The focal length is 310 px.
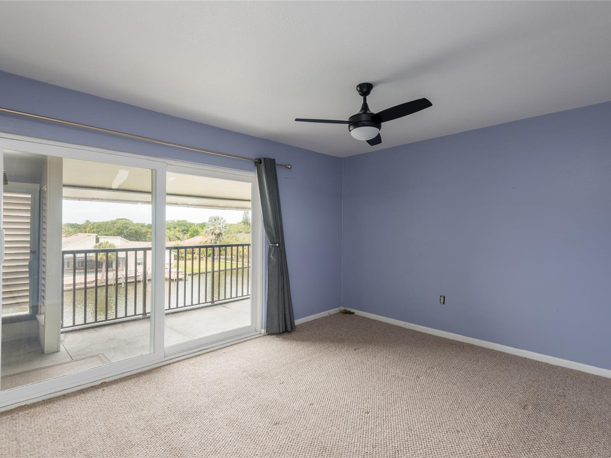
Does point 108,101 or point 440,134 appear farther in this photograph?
point 440,134

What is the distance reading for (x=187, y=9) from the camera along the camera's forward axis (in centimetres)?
170

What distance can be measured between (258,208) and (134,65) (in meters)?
2.07

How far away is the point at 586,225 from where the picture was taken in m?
2.89

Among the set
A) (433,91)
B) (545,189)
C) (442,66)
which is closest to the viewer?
(442,66)

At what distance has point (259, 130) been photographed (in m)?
3.72

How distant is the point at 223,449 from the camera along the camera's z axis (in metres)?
1.94

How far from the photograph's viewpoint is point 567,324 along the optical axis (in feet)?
9.80

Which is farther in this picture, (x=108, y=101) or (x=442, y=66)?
(x=108, y=101)

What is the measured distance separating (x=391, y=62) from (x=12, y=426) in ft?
12.0

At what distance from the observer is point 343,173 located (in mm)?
5106

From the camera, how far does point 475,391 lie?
2.55 m

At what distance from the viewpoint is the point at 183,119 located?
11.0ft

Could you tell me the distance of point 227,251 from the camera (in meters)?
4.75

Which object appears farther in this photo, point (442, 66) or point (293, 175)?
point (293, 175)

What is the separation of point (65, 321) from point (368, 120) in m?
3.04

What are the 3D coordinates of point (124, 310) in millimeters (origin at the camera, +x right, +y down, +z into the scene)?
(-1734, 788, 3047)

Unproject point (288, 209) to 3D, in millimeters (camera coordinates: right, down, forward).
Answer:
(-234, -270, 4331)

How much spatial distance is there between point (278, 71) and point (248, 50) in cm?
32

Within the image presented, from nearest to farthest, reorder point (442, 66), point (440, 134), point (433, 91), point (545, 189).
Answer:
point (442, 66)
point (433, 91)
point (545, 189)
point (440, 134)

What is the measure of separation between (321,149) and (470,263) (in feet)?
8.25

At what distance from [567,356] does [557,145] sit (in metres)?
2.11

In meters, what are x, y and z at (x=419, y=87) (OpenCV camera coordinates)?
(0.95, -1.18, 2.55)
